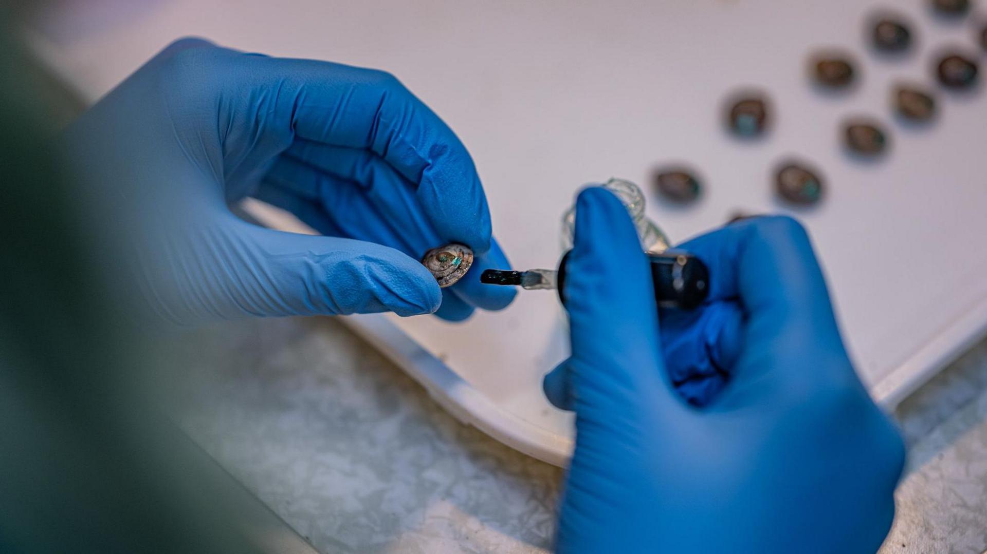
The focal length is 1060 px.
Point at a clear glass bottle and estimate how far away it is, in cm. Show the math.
Pixel: (633, 208)
Edge pixels: (563, 215), (660, 229)
Span in pixels = √((660 - 563)² + (229 - 215)²) = 98 px
Actual span ≈ 3.5 cm
Distance = focal length × actual span / span in pixels = 1060 × 3.5 / 98 = 37.9 cm
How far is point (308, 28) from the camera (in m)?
0.46
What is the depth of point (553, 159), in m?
0.43
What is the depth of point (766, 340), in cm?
28.4
